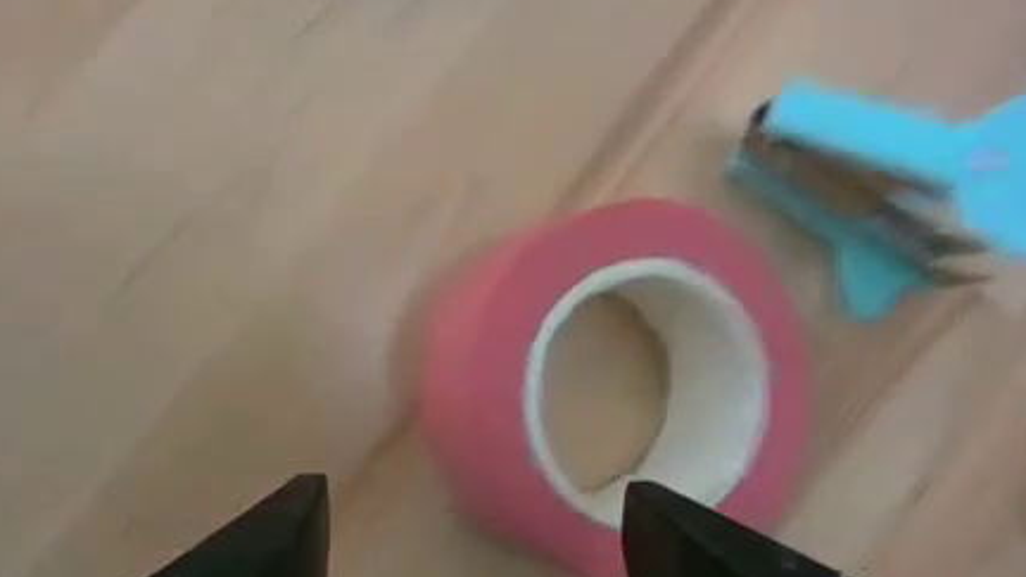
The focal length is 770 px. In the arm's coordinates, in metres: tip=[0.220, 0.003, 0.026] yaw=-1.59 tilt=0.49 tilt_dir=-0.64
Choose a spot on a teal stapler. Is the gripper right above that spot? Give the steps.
Teal stapler: at (925, 169)
Where the gripper would land: (383, 479)
Error right in the image ~ 0.086 m
Error up in the image ~ 0.057 m
Image right, in the arm's axes = (cos(yaw), sin(yaw)) = (cos(-1.59), sin(-1.59)) = (-0.019, -1.000)
Image up, in the arm's axes = (-sin(yaw), cos(yaw)) = (1.000, -0.019)
Move = error right * image right + error up * image up = 0.086 * (-0.019, -1.000) + 0.057 * (1.000, -0.019) = (0.055, -0.087) m
Goal = tip + move = (0.220, 0.003) + (0.055, -0.087) = (0.275, -0.084) m
Length of the move = sqrt(0.055**2 + (-0.087)**2) = 0.103 m
Lined up (within 0.02 m)? 0.103 >= 0.02, so no
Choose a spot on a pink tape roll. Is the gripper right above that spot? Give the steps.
Pink tape roll: at (616, 395)
Where the gripper would land: (383, 479)
Error right in the image ~ 0.054 m
Error up in the image ~ 0.018 m
Image right, in the arm's axes = (cos(yaw), sin(yaw)) = (cos(-1.59), sin(-1.59)) = (-0.019, -1.000)
Image up, in the arm's axes = (-sin(yaw), cos(yaw)) = (1.000, -0.019)
Move = error right * image right + error up * image up = 0.054 * (-0.019, -1.000) + 0.018 * (1.000, -0.019) = (0.017, -0.054) m
Goal = tip + move = (0.220, 0.003) + (0.017, -0.054) = (0.237, -0.051) m
Length of the move = sqrt(0.017**2 + (-0.054)**2) = 0.057 m
Lined up (within 0.02 m)? 0.057 >= 0.02, so no
